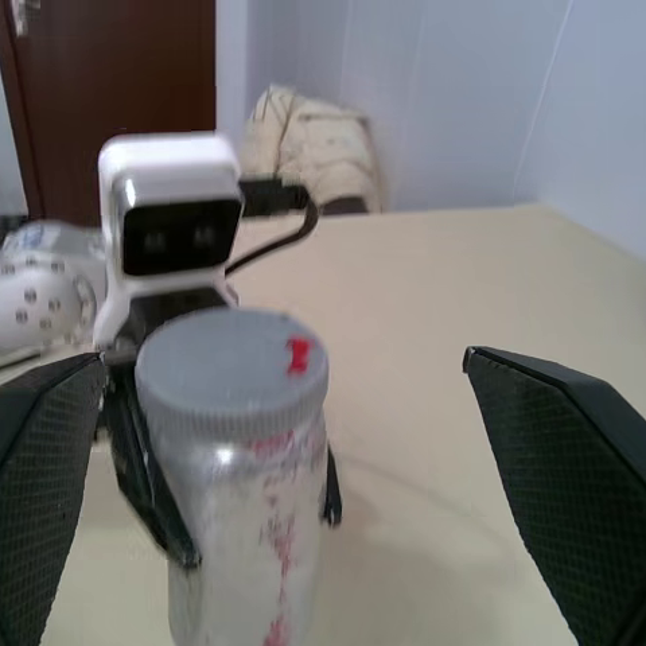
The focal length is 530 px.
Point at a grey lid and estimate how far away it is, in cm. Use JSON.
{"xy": [224, 373], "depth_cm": 13.4}
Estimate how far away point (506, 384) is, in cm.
8.9
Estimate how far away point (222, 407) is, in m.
0.122
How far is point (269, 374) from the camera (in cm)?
13.2
